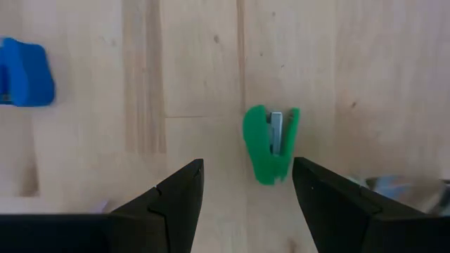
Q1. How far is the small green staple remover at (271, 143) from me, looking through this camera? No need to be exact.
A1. Approx. 12 cm

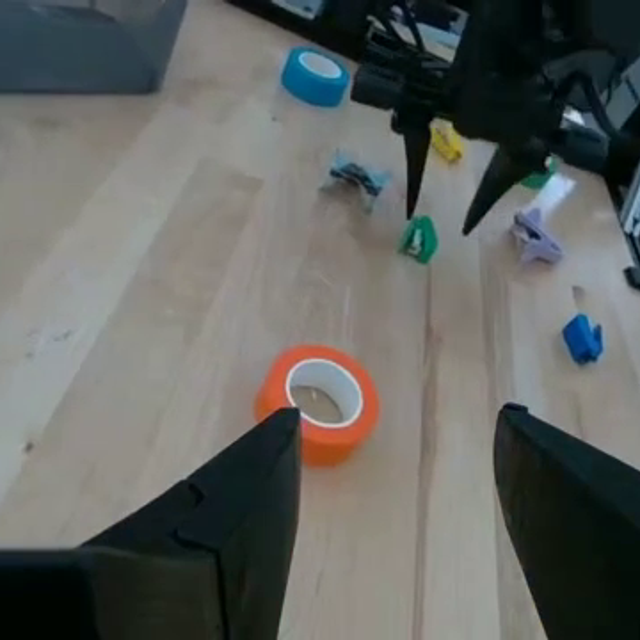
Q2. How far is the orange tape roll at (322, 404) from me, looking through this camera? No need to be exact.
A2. Approx. 32 cm

